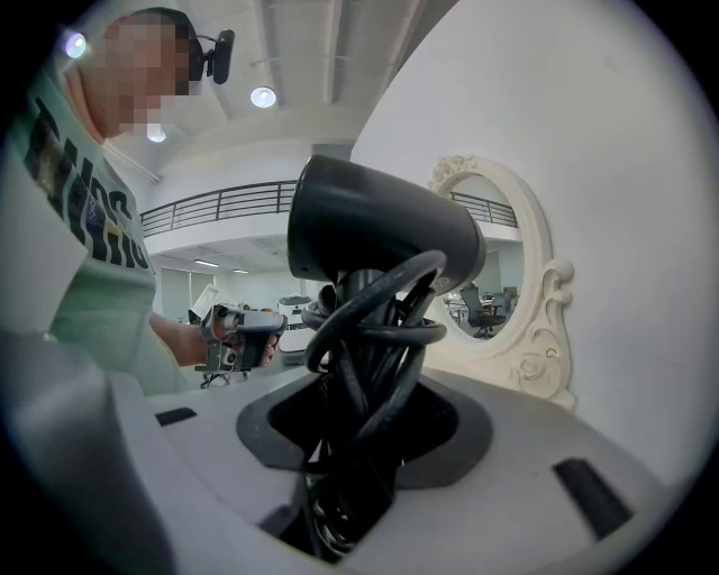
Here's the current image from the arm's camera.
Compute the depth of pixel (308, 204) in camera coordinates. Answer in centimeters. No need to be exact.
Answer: around 8 cm
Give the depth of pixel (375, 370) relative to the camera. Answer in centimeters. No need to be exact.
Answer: around 8 cm
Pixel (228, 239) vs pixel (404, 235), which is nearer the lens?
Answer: pixel (404, 235)
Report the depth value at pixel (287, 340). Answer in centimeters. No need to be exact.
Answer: around 250 cm
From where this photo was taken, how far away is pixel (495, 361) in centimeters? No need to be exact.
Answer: around 38 cm
